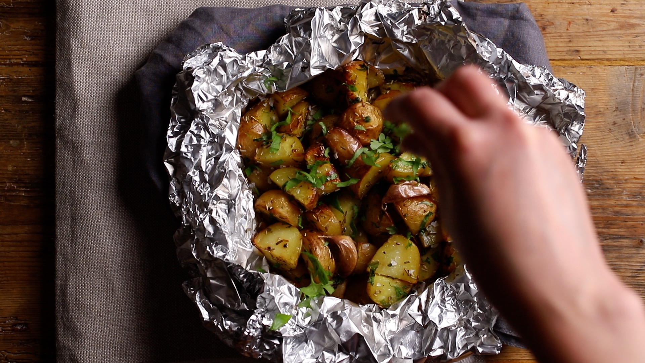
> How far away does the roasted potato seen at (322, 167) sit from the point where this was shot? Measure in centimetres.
41.8
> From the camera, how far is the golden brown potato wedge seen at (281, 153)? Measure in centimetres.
42.1
